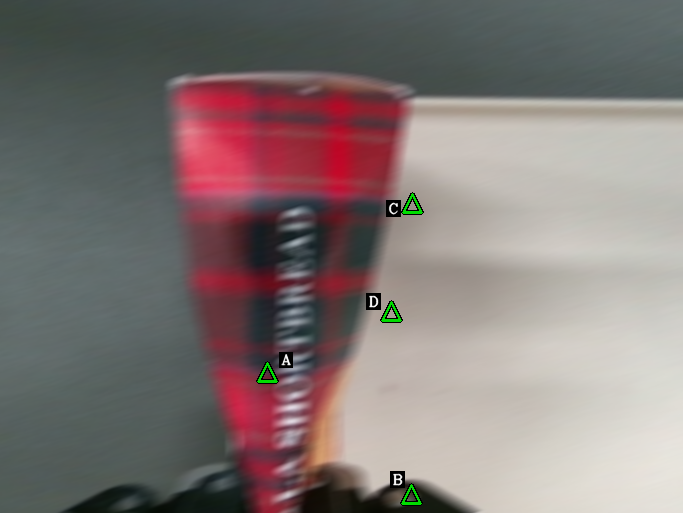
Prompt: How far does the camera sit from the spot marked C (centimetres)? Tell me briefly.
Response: Looks like 24.6 cm.

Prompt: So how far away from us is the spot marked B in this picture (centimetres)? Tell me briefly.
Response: It's roughly 10.8 cm from the lens.

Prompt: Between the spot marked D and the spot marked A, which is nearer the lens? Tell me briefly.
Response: The nearer one is the spot marked A.

